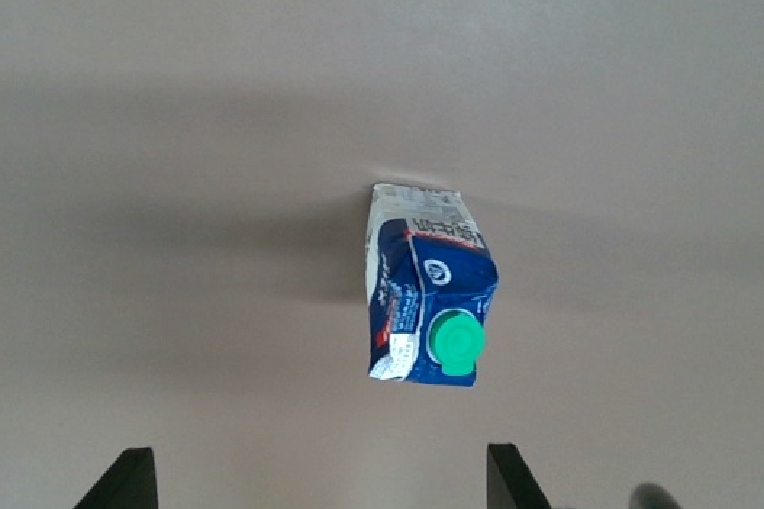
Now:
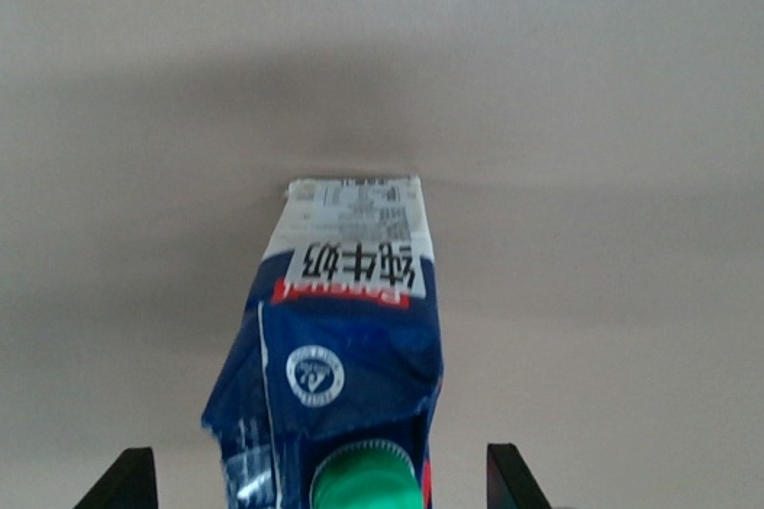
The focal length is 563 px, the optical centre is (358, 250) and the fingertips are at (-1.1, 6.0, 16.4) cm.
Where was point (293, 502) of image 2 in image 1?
[424, 329]
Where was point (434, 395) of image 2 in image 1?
[493, 288]
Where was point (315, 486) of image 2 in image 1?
[433, 324]
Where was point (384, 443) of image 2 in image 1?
[466, 311]
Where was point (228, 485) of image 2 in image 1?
[394, 316]
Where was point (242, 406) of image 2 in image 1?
[406, 278]
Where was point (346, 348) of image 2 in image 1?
[450, 263]
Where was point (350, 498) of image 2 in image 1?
[451, 331]
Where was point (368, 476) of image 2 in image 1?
[460, 322]
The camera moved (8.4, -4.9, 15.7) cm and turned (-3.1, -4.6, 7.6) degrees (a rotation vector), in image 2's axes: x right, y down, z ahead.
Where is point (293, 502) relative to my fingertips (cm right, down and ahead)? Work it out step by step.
In image 1: (424, 329)
Lens distortion: small
Corrected for the turn = (424, 329) rotated by (3.1, 4.6, -7.6) degrees = (478, 287)
Parallax in y = 287 - 502 = -215 px
Pixels from centre = 287 - 250 = 37 px
Depth = (focal length * move down - pixels from centre * move ahead) / parallax = (563 * (-4.9) - 37 * 15.7) / (-215) = (-2758.7 - 580.9) / (-215) = -3339.6 / (-215) = 15.5 cm
Right of the camera = (x - centre x) * depth / focal length = (293 - 358) * 15.5 / 563 = -1.8 cm
Down from the camera = (y - centre y) * depth / focal length = (502 - 250) * 15.5 / 563 = 6.9 cm
From the fingertips = (right, down, depth) - fingertips = (-1.8, 6.9, 15.5) - (-1.1, 6.0, 16.4) = (-0.7, 0.9, -0.9) cm
Between the fingers? yes
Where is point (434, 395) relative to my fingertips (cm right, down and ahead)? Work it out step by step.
In image 1: (493, 288)
Lens distortion: small
Corrected for the turn = (493, 288) rotated by (3.1, 4.6, -7.6) degrees = (543, 236)
Parallax in y = 236 - 395 = -159 px
Pixels from centre = 236 - 250 = -14 px
Depth = (focal length * move down - pixels from centre * move ahead) / parallax = (563 * (-4.9) - (-14) * 15.7) / (-159) = (-2758.7 - (-219.8)) / (-159) = -2538.9 / (-159) = 16.0 cm
Right of the camera = (x - centre x) * depth / focal length = (434 - 358) * 16.0 / 563 = 2.2 cm
Down from the camera = (y - centre y) * depth / focal length = (395 - 250) * 16.0 / 563 = 4.1 cm
From the fingertips = (right, down, depth) - fingertips = (2.2, 4.1, 16.0) - (-1.1, 6.0, 16.4) = (3.3, -1.9, -0.4) cm
Between the fingers? no
